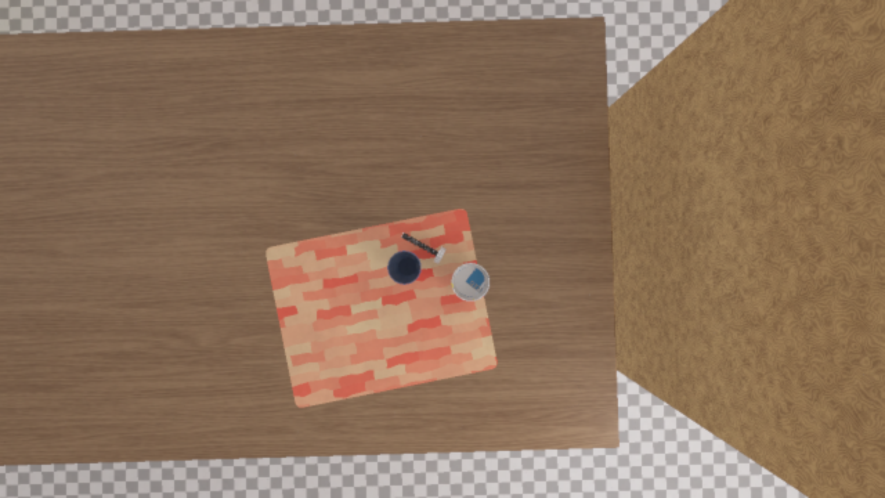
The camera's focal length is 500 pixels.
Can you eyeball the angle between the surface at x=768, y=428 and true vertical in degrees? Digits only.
0
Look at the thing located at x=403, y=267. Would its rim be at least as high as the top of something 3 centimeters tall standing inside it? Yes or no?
Yes.
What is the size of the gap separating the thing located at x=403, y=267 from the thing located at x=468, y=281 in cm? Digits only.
6
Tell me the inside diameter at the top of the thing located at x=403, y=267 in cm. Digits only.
5
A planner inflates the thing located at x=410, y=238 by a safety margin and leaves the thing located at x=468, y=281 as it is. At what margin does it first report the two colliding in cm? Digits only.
3
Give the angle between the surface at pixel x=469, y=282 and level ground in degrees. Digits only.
0
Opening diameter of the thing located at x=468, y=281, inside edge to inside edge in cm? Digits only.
6
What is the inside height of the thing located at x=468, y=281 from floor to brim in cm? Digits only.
2
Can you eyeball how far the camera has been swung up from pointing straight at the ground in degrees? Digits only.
1
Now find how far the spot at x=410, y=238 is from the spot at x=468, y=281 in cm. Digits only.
12
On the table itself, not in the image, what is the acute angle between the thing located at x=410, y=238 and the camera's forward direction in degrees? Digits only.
63
